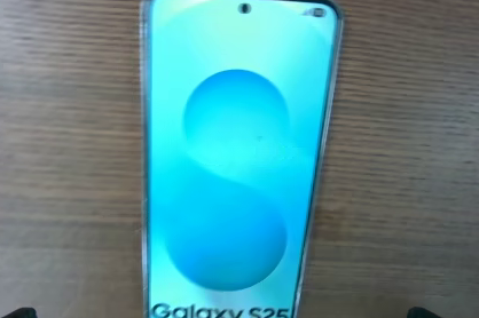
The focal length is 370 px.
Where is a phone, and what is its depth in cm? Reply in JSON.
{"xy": [240, 47], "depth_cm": 13.9}
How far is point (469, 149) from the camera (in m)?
0.165
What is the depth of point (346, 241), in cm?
17.7
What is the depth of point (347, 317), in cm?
19.1
